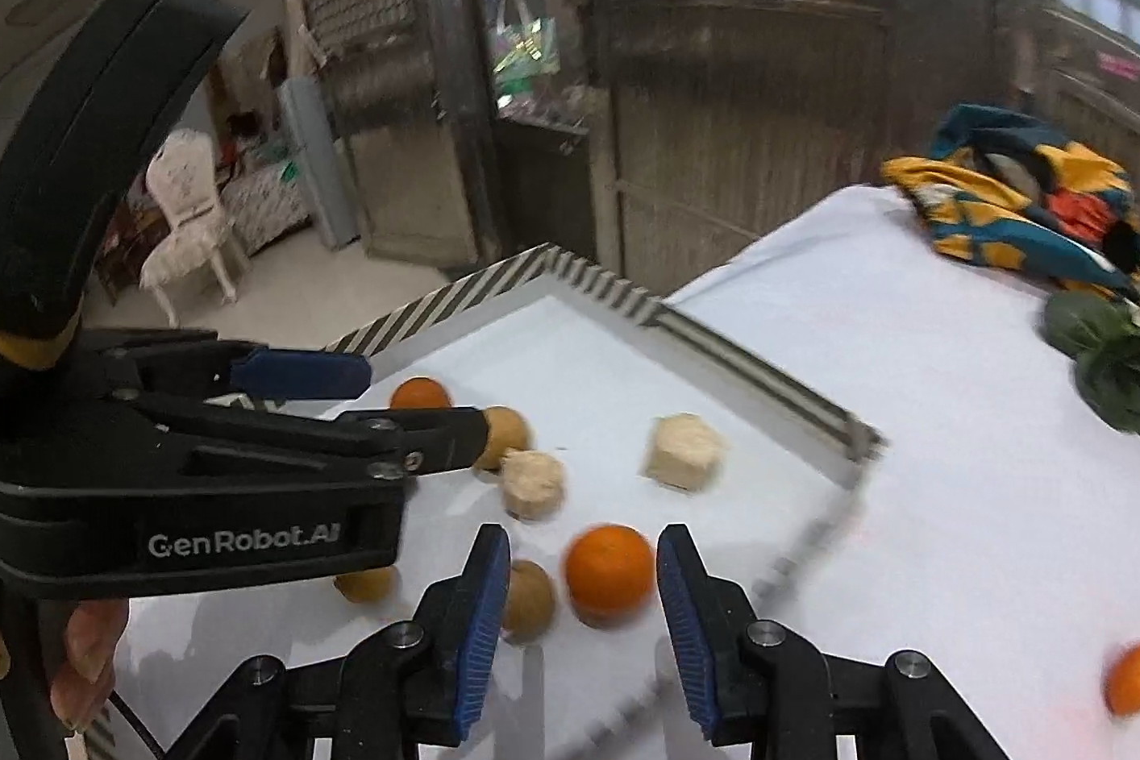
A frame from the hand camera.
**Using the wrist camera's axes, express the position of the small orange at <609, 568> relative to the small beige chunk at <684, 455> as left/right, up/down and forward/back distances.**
Left 3.2 cm, down 3.3 cm, back 3.7 cm

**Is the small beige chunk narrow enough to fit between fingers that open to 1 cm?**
No

